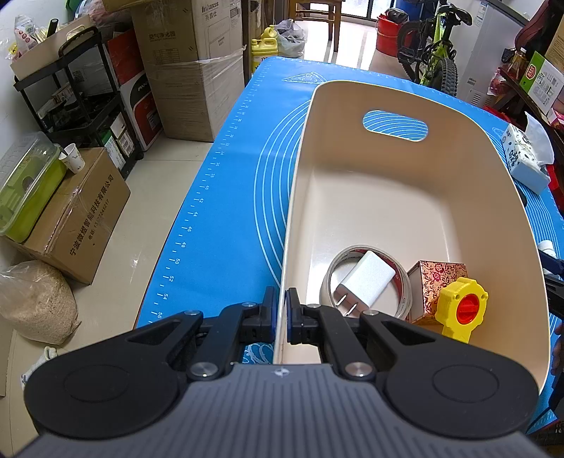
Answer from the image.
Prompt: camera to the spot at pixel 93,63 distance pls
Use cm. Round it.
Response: About 58 centimeters.

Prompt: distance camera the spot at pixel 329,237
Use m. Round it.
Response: It's roughly 0.27 meters from the lens.

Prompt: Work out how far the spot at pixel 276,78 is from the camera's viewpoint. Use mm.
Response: Looks like 455 millimeters.

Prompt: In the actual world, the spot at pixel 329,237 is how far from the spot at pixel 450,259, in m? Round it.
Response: 0.15 meters or so.

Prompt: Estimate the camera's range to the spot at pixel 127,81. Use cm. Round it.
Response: 72 centimeters.

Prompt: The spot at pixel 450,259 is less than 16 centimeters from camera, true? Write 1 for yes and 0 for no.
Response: 0

